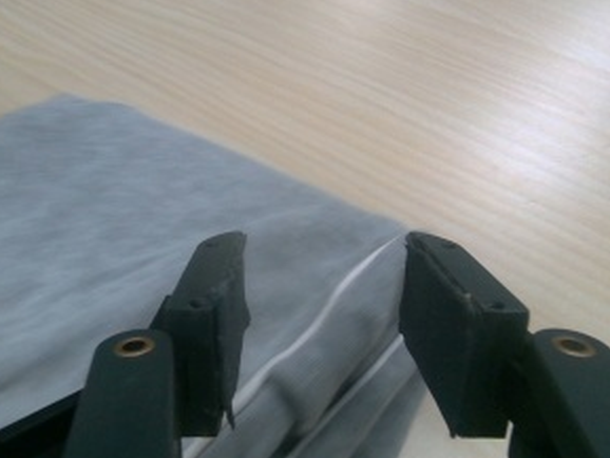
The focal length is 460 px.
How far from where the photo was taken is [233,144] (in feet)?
0.791

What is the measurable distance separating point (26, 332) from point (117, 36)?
217 millimetres

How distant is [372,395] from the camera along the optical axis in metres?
0.160

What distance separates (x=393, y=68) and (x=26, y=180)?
0.708 ft

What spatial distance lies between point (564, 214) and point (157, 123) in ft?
0.682

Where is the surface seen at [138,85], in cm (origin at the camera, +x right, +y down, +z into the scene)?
(-10.0, -8.6, 27.1)

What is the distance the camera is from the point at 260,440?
13.3 centimetres

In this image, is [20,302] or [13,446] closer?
[13,446]

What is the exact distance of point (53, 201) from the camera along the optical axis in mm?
206

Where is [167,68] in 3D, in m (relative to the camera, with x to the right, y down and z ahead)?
(-0.085, -0.099, 0.281)

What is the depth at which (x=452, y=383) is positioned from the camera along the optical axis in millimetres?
79

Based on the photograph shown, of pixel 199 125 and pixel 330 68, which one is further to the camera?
pixel 330 68

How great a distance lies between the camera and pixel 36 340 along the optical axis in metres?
0.163

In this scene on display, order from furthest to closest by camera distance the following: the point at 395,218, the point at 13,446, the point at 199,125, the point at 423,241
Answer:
the point at 199,125
the point at 395,218
the point at 423,241
the point at 13,446

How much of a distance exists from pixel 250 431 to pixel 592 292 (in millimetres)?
151

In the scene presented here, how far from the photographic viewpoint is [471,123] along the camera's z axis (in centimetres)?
25.7

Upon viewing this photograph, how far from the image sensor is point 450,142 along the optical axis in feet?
0.811

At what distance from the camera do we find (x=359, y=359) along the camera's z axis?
0.529 ft

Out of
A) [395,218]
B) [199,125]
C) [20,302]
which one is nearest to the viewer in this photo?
[20,302]

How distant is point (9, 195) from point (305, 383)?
0.165 metres

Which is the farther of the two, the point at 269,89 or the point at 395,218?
the point at 269,89

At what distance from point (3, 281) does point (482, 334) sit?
185 millimetres

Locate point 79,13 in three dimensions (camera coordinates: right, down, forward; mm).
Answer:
(-161, -153, 319)
